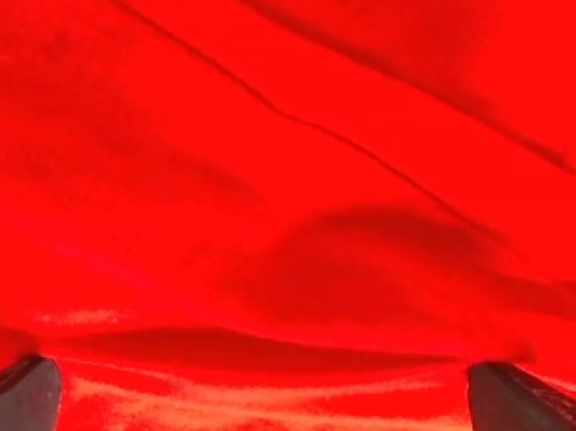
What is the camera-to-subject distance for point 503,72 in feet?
0.326

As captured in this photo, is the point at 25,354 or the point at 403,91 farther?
the point at 25,354

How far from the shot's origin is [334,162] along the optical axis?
4.23 inches

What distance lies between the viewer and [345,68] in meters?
0.096

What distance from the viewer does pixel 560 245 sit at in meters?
0.119

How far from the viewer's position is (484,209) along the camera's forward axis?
4.46 inches

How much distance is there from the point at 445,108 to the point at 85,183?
51mm

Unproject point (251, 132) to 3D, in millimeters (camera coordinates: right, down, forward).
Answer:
(-5, -11, 103)

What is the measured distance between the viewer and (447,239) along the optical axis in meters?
0.119

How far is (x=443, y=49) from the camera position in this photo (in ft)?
0.317

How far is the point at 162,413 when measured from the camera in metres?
0.149

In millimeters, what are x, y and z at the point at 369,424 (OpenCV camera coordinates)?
(17, 45, 155)

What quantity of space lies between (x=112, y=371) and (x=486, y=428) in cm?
6.8

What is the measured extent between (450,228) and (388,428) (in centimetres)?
5.8

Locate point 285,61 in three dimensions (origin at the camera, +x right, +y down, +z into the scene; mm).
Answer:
(0, -19, 95)

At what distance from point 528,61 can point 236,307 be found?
58mm

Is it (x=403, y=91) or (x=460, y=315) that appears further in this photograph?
(x=460, y=315)

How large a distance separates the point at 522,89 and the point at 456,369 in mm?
61

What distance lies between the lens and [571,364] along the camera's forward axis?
0.136 meters

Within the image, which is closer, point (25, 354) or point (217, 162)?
point (217, 162)

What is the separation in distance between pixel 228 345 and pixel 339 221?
33mm
